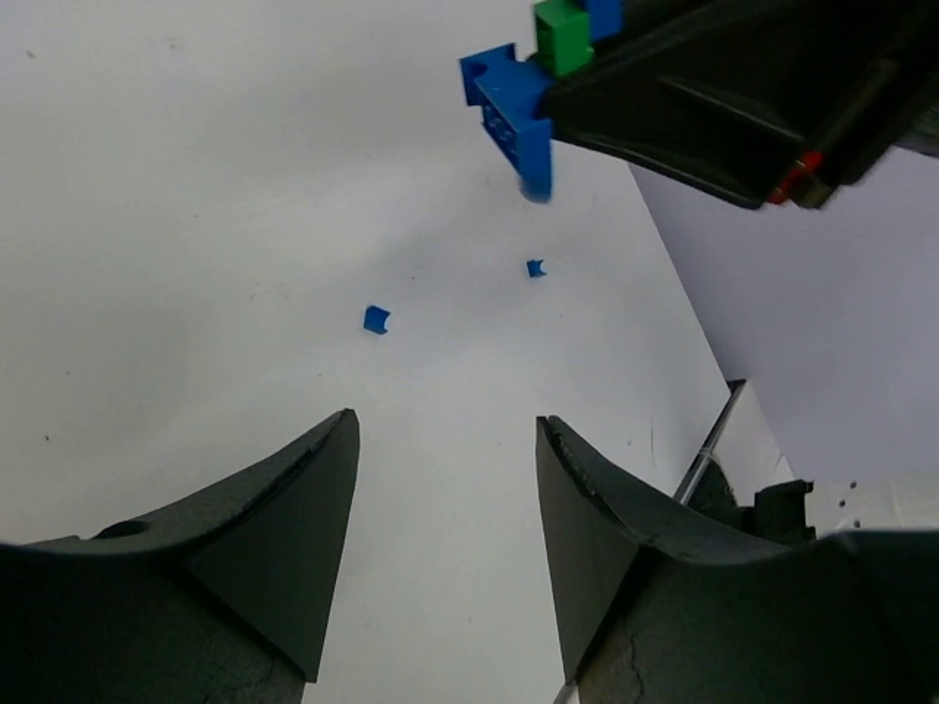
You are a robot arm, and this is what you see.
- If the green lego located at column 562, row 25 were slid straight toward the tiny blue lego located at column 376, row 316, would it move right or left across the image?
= left
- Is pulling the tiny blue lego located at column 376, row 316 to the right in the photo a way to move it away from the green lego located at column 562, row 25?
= no
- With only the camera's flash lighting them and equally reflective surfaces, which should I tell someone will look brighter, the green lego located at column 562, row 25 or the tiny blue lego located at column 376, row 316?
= the green lego
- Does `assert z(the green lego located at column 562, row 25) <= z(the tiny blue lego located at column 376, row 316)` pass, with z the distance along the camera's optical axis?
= yes
